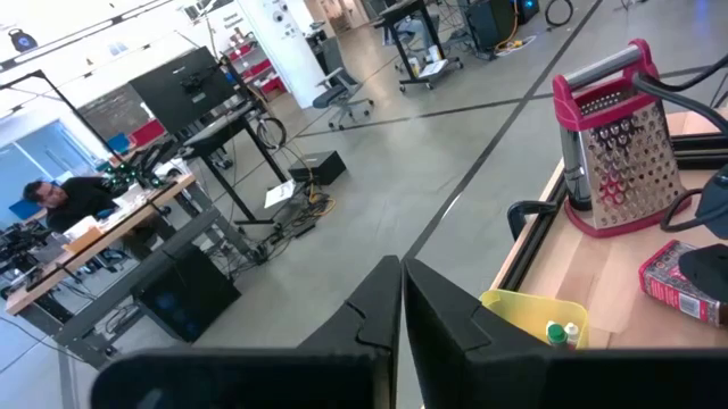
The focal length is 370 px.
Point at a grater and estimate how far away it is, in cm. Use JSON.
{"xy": [620, 165], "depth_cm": 49.2}
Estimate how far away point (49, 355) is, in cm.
317.6
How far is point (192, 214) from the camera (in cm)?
280.0
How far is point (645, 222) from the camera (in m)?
0.520
